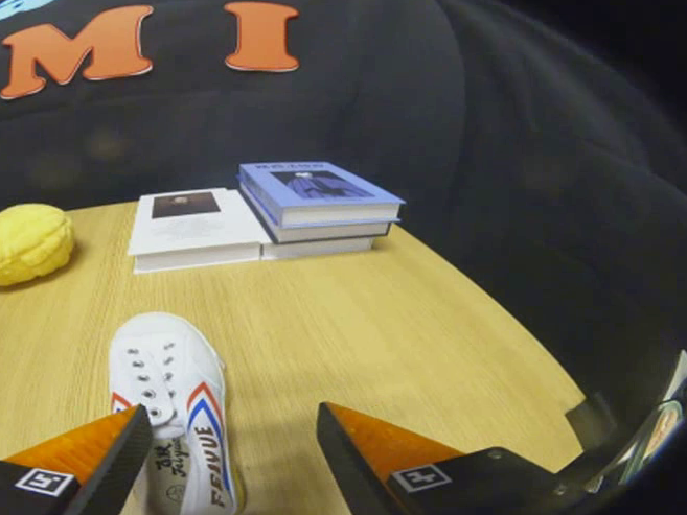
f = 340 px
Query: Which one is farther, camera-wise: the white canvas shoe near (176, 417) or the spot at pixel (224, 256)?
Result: spot at pixel (224, 256)
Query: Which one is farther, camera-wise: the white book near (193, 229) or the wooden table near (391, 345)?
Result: white book
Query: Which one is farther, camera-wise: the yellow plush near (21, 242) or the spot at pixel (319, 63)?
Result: spot at pixel (319, 63)
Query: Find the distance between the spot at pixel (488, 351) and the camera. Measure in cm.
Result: 30.7
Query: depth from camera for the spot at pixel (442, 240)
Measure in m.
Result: 1.017
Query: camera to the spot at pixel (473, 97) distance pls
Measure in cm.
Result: 80.6
